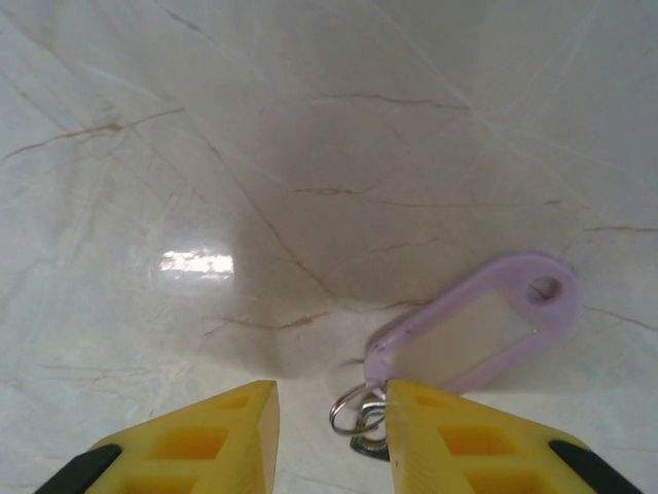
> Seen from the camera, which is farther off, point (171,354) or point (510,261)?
point (171,354)
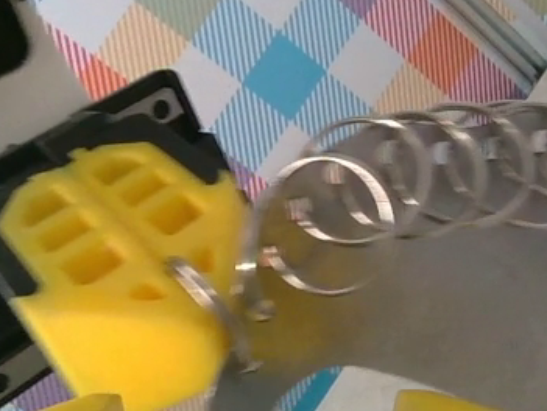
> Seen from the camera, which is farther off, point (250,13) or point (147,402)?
point (250,13)
